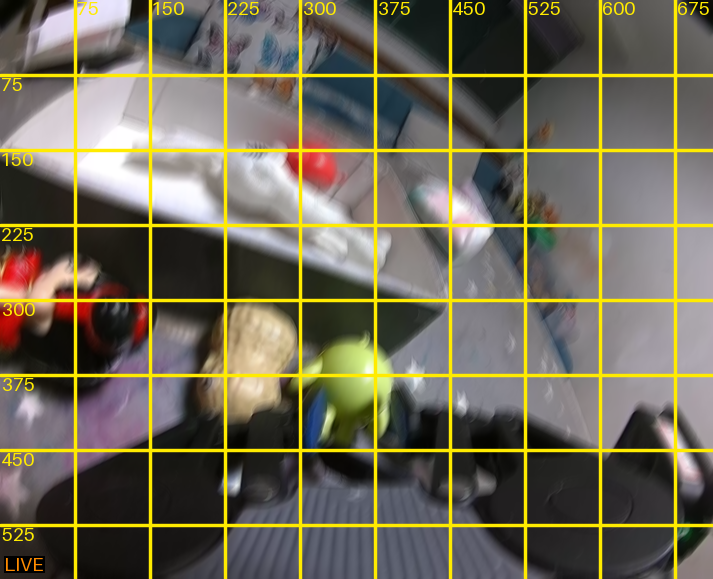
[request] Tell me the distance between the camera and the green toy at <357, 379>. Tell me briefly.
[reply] Approximately 0.162 m.
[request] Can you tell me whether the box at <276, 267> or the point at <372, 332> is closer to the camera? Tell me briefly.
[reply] The box at <276, 267>.
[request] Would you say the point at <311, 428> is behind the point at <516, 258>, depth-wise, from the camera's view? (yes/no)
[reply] No
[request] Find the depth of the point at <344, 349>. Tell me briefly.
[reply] About 0.172 m from the camera.
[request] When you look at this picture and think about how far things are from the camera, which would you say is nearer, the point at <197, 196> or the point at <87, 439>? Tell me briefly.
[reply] Pretty sure it's the point at <87, 439>.
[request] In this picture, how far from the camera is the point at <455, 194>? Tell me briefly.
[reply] Around 0.456 m.
